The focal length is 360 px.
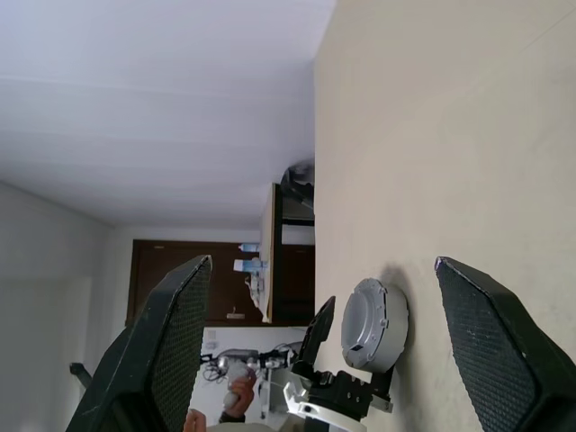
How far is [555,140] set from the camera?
0.180m

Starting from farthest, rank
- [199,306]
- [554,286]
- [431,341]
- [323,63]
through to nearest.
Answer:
1. [323,63]
2. [431,341]
3. [554,286]
4. [199,306]

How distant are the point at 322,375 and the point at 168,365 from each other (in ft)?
1.018

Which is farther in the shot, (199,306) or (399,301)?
(399,301)

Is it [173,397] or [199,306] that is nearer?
[173,397]

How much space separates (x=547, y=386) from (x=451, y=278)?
35 mm

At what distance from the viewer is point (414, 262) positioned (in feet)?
1.050

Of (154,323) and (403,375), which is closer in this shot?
(154,323)

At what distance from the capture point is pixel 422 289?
0.304m

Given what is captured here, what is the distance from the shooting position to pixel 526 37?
0.202 metres

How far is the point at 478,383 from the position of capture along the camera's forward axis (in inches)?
3.15

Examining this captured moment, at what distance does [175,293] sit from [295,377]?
0.295m

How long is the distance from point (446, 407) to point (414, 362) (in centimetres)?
5.3

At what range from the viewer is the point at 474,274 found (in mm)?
88

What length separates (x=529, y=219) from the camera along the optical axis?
0.194m

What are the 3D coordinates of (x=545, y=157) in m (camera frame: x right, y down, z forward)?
(0.138, -0.032, 0.186)

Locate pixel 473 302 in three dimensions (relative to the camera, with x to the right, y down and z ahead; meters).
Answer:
(0.044, 0.020, 0.082)

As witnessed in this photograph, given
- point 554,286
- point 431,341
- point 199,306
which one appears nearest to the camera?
point 199,306

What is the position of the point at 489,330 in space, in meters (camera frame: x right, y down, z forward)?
(0.044, 0.024, 0.075)

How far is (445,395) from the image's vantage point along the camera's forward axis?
0.264m

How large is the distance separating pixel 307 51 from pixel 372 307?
24.27 inches

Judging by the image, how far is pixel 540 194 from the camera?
188mm
